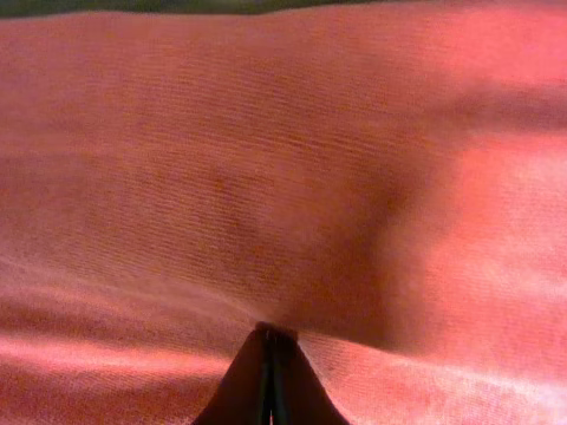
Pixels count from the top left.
Looking through the camera, the orange-red cloth at (249, 177) is about 0.093 m away.
Measured point to point, the spot at (131, 23) and the orange-red cloth at (249, 177) are 0.049 m apart.
From the viewpoint of this photo, the spot at (235, 84) is 0.091 m away.
The depth at the spot at (562, 262) is 0.084 m.
The distance from the spot at (129, 392) to the spot at (235, 84) is 0.091 m.
The z-distance from the camera to the spot at (131, 23) is 0.094 m.
From the lens, the spot at (229, 72) is about 0.091 m away.
